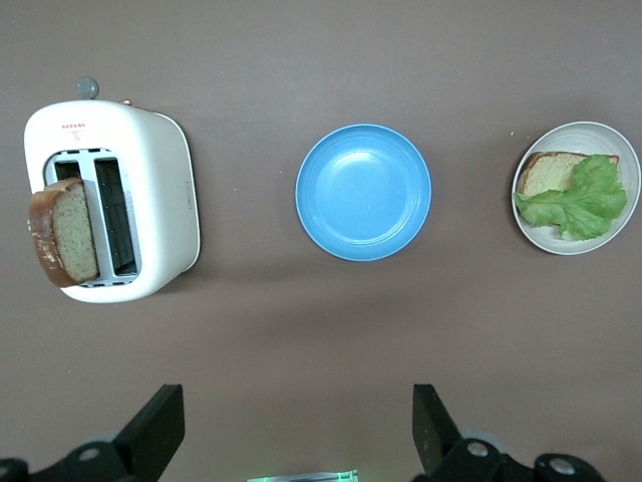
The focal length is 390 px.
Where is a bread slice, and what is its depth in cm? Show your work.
Pixel: (58, 213)
Endpoints: (53, 184), (71, 286)
Span in pixels = sqrt((71 - 53)^2 + (286 - 184)^2) = 104 px
Actual span: about 10.2 cm
Depth = focal length * actual span / span in pixels = 390 * 10.2 / 104 = 38.2 cm
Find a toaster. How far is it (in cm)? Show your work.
Pixel: (127, 151)
Endpoints: (99, 100), (129, 300)
Span in pixels = sqrt((129 - 99)^2 + (300 - 100)^2) = 202 px
Actual span: about 21.7 cm
Depth = focal length * actual span / span in pixels = 390 * 21.7 / 202 = 41.9 cm
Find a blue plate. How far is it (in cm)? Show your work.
Pixel: (364, 190)
Endpoints: (363, 125), (363, 260)
Span in pixels = 260 - 125 = 135 px
Actual span: about 19.8 cm
Depth = focal length * actual span / span in pixels = 390 * 19.8 / 135 = 57.2 cm
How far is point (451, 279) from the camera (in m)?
0.622
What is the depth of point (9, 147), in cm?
55.5
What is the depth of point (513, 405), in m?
0.670
